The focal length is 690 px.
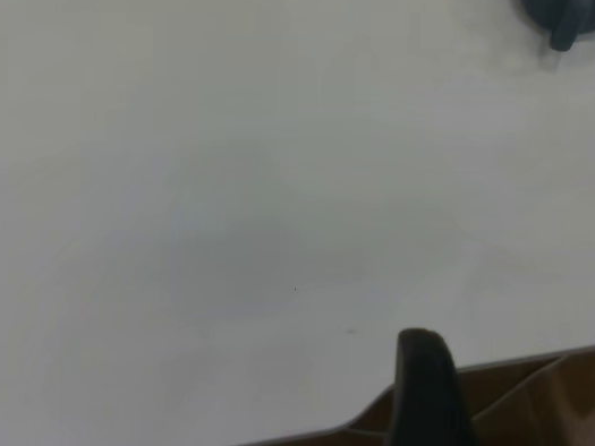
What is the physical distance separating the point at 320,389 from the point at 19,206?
10.08 inches

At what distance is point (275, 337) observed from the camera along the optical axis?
0.47m

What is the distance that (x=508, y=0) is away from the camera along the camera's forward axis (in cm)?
59.2

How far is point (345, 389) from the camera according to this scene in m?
0.46

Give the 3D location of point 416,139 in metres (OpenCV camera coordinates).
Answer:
(0.092, -0.065, 0.535)

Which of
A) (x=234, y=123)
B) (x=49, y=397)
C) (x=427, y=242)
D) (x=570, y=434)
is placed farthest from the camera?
(x=570, y=434)

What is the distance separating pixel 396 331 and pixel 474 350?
5.3 centimetres

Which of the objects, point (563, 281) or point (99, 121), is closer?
point (563, 281)

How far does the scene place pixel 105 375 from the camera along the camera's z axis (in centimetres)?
46.2

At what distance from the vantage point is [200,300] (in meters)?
0.48

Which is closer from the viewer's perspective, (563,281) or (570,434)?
(563,281)

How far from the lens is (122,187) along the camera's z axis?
52.0 cm

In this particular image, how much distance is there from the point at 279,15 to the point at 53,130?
0.21 m

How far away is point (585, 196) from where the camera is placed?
20.22 inches

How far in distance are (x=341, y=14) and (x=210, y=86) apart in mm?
130

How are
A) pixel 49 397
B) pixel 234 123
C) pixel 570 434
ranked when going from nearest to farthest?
pixel 49 397, pixel 234 123, pixel 570 434

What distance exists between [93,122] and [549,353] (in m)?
0.37

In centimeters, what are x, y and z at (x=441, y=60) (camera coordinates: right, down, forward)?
(11.7, -13.3, 56.7)

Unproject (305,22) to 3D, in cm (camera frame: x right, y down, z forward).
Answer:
(0.7, -16.9, 58.4)

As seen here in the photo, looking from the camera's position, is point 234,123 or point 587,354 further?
point 234,123

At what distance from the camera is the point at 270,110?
21.56 inches

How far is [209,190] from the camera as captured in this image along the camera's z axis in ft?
1.70

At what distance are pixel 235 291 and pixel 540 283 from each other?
0.21 meters
